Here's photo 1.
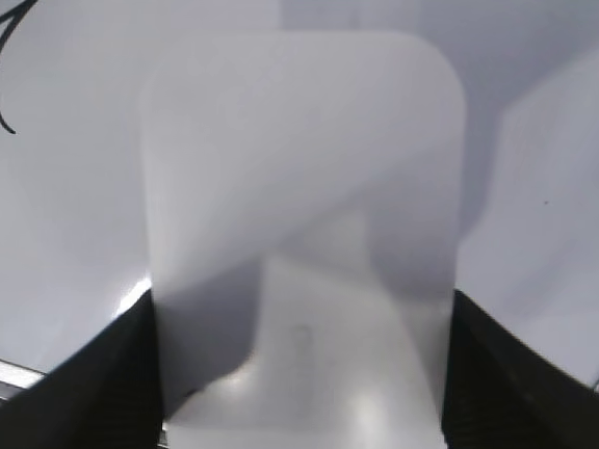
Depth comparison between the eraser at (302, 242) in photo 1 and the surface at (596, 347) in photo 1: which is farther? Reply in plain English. As for the eraser at (302, 242) in photo 1 and the surface at (596, 347) in photo 1, the farther away is the surface at (596, 347) in photo 1.
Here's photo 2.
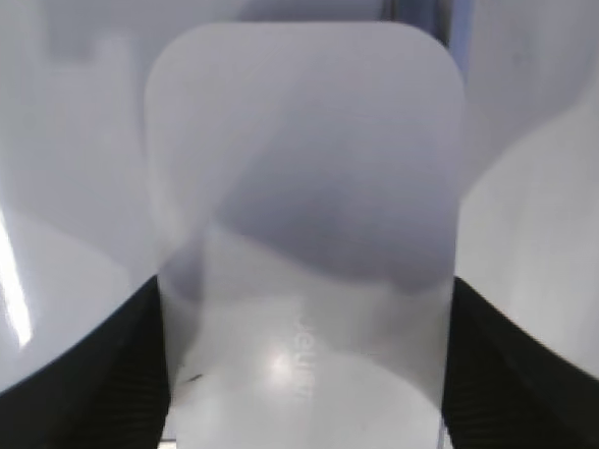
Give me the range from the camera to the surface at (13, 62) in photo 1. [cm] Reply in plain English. In camera coordinates, the surface at (13, 62) in photo 1 has a depth of 16.6 centimetres.
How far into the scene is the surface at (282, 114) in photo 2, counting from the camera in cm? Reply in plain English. From the look of it, the surface at (282, 114) in photo 2 is 9.8 centimetres from the camera.
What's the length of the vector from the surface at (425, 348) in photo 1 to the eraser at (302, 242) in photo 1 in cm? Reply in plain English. The direct distance between the surface at (425, 348) in photo 1 and the eraser at (302, 242) in photo 1 works out to 3.4 centimetres.
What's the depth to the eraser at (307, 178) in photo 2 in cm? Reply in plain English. The eraser at (307, 178) in photo 2 lies at roughly 10.1 centimetres from the camera.
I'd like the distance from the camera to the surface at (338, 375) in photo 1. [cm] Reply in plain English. The distance from the camera to the surface at (338, 375) in photo 1 is 11.0 centimetres.
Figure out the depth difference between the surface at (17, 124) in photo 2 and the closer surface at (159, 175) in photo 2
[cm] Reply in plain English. The camera's distance to the surface at (17, 124) in photo 2 is greater than its distance to the surface at (159, 175) in photo 2 by 3.5 centimetres.
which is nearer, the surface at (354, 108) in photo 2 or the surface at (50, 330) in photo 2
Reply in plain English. For the surface at (354, 108) in photo 2 versus the surface at (50, 330) in photo 2, closer to the camera is the surface at (354, 108) in photo 2.
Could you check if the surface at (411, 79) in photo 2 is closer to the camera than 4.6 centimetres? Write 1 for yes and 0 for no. 0
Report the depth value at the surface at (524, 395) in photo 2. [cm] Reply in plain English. Measured from the camera, the surface at (524, 395) in photo 2 is 7.3 centimetres away.
